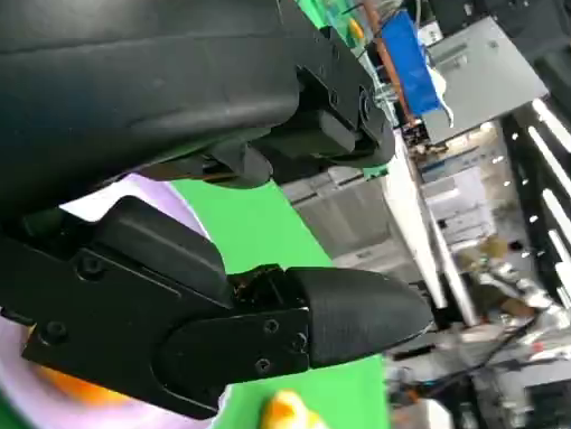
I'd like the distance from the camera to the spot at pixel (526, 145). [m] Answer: Roughly 5.609 m.
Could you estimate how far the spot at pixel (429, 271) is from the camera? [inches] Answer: Roughly 57.4 in.
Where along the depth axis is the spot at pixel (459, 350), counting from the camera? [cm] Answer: Roughly 236.8 cm.
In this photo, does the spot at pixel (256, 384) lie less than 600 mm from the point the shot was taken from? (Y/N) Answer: Y.
